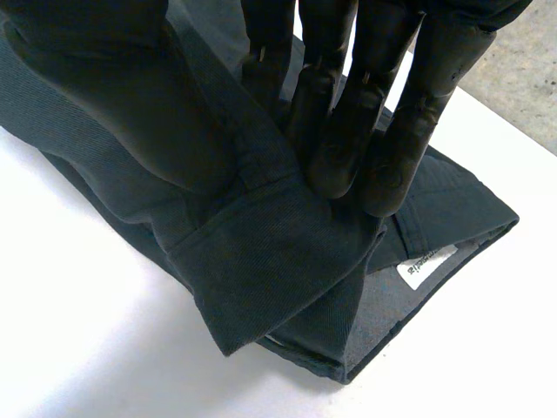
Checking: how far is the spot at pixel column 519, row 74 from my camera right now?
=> approx. 54.4 cm
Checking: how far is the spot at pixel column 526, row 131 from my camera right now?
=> approx. 56.2 cm
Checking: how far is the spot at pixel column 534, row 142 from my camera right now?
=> approx. 54.9 cm
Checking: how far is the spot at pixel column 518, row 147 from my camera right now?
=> approx. 51.4 cm
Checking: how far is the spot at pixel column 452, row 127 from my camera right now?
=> approx. 48.2 cm
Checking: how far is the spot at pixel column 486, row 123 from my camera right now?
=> approx. 52.5 cm
